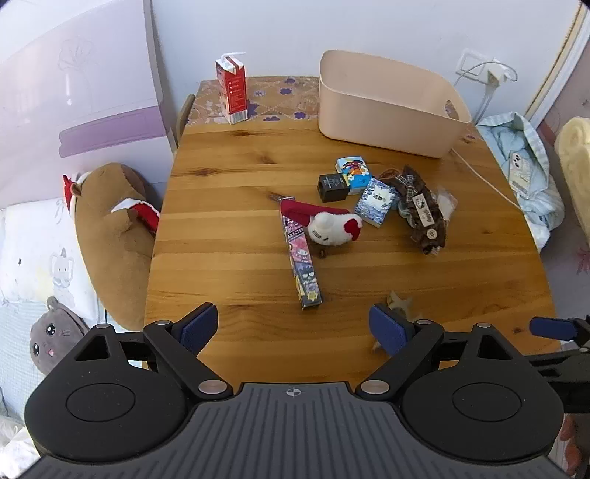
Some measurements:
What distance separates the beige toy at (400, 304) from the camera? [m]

Approximately 0.300 m.

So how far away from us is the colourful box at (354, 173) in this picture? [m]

Its depth is about 0.376 m.

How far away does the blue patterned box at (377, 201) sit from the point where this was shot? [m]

About 0.359 m.

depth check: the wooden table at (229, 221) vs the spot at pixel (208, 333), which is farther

Probably the wooden table at (229, 221).

